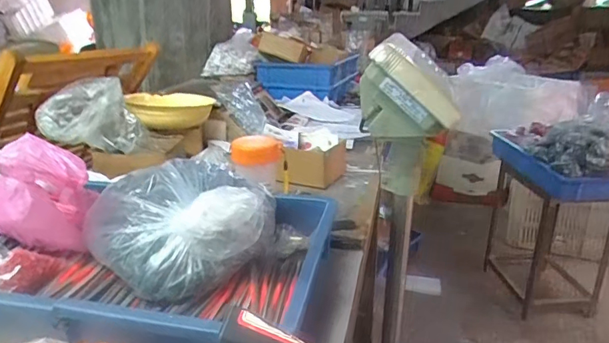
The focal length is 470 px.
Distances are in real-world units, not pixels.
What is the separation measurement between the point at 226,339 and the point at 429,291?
1.470 meters

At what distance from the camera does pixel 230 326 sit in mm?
294

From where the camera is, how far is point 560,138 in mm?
1294

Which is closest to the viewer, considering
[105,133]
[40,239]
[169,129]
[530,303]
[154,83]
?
[40,239]

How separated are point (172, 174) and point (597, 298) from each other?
1.532 metres

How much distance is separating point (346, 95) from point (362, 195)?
3.199 feet

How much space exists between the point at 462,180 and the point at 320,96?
3.640ft

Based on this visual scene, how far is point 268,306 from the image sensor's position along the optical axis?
45.7 centimetres

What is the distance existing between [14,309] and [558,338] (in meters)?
1.482

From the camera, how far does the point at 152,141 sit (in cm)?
90.8

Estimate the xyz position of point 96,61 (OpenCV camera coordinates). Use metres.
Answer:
(-0.566, -0.299, 1.292)

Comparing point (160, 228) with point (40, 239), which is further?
point (40, 239)

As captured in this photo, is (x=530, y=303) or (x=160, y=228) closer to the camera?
(x=160, y=228)

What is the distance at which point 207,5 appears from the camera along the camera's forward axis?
1448mm

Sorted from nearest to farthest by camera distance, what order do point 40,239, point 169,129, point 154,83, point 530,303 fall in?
point 40,239
point 169,129
point 530,303
point 154,83

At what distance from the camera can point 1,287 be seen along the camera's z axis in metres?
0.469

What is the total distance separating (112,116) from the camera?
2.888ft

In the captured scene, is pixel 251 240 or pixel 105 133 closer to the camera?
pixel 251 240

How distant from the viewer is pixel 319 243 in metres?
0.594

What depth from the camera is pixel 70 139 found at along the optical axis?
81.0cm

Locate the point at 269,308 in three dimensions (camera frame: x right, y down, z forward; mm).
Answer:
(-34, 132, 456)

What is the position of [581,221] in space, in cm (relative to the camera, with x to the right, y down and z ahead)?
(103.1, 18.5, 176.4)

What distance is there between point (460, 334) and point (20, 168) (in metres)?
1.348
